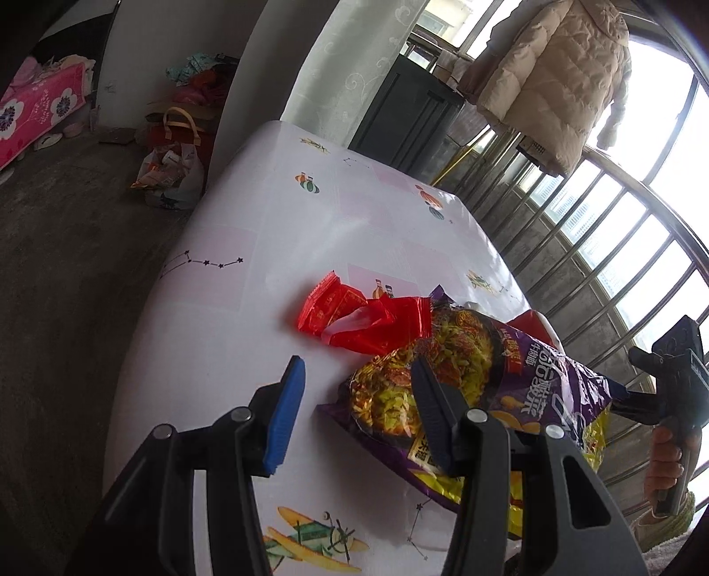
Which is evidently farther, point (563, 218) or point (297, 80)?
point (563, 218)

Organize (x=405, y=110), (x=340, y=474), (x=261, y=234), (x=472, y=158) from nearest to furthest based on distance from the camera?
(x=340, y=474) → (x=261, y=234) → (x=405, y=110) → (x=472, y=158)

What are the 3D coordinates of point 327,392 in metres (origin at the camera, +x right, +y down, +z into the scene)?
(-0.019, 0.068, 0.188)

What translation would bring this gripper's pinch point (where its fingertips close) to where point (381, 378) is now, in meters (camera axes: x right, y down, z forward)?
(0.020, 0.023, 0.061)

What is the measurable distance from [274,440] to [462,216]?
2.261 ft

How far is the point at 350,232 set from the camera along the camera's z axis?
33.9 cm

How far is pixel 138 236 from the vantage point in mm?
709

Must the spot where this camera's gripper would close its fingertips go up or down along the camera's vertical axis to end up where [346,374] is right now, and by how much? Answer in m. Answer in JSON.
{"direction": "down", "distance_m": 0.024}

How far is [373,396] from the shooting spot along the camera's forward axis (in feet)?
0.579

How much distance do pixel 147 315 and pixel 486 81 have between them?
1.153 meters

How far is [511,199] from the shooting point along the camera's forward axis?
1302 millimetres

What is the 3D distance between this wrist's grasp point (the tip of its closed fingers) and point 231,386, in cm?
8.6

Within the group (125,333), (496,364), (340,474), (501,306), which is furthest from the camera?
(125,333)

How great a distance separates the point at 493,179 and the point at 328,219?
156.8 cm

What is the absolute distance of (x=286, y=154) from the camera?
0.412 metres

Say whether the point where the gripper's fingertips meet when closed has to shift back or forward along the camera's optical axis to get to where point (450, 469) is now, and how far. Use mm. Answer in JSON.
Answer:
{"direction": "back", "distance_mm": 67}

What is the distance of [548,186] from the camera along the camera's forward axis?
1.042 metres

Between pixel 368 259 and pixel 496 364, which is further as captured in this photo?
pixel 368 259

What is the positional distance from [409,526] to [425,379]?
5.49 inches

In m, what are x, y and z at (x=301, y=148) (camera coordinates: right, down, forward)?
(-0.101, -0.286, 0.458)

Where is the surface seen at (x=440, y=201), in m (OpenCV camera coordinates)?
(0.216, -0.244, 0.633)

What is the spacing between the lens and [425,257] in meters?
0.393

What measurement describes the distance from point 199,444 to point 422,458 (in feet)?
0.415

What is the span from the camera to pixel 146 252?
69.6 cm

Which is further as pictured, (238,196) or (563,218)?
(563,218)

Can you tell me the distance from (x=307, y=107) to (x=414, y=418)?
88.2 centimetres

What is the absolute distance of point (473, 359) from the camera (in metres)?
0.203
